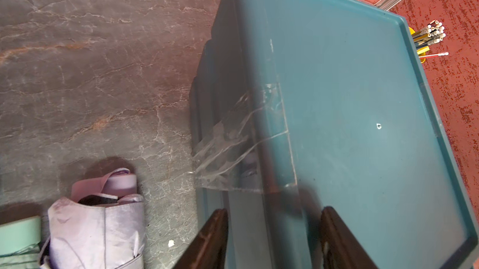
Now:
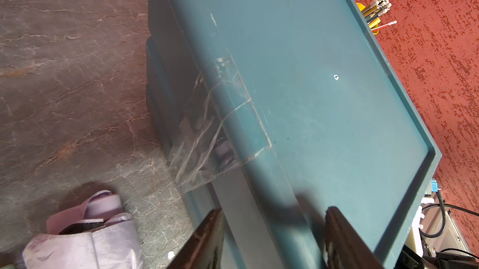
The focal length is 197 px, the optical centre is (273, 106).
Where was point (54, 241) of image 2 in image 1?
[74, 208]
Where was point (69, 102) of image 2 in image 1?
[111, 80]
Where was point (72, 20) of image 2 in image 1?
[128, 5]
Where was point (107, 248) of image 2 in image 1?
[115, 225]
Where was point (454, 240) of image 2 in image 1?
out of view
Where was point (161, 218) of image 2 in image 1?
[168, 205]
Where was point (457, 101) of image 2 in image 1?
out of view
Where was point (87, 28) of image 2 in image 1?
[138, 14]
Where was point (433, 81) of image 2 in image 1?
out of view
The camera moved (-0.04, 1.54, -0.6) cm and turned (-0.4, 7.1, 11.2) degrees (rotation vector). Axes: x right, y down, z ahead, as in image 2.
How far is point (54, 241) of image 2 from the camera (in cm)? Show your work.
In image 1: (74, 208)
Lens distortion: small, but non-square pixels can throw off triangulation
Depth by eye: about 15.3 cm
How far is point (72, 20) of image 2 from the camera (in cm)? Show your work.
In image 1: (128, 5)
Lens distortion: small, but non-square pixels can throw off triangulation
Depth by eye: about 26.7 cm
